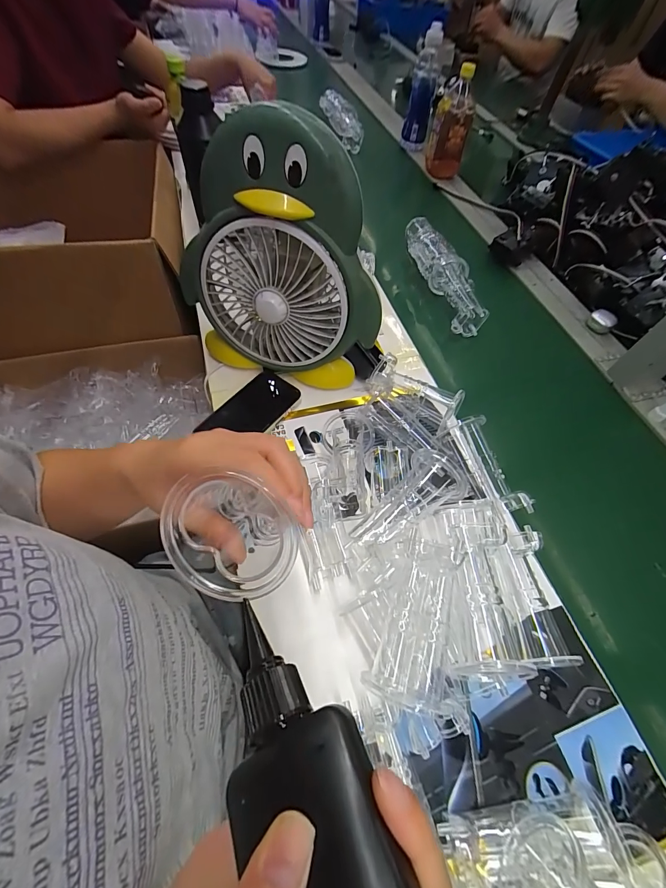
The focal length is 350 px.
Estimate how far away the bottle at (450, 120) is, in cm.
85.8
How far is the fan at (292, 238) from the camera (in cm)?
42.7
